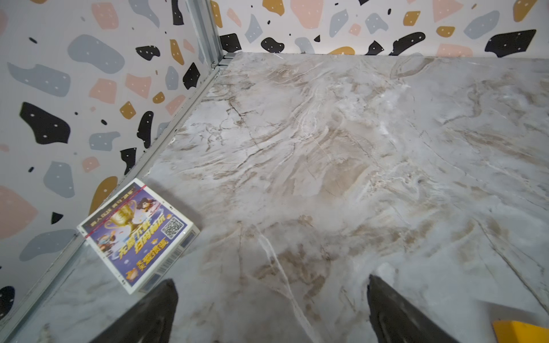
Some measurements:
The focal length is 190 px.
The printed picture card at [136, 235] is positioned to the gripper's left.
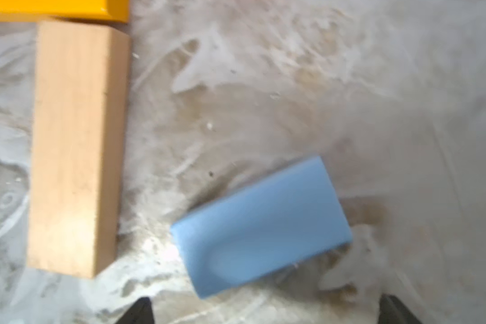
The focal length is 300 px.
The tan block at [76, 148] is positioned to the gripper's left.
